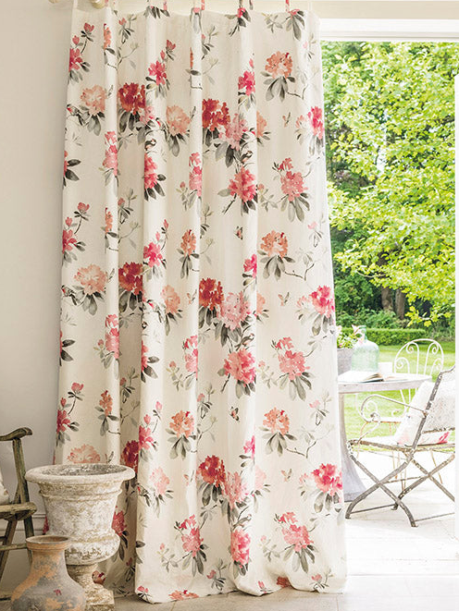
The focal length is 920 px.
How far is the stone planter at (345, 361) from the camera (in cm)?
610.2
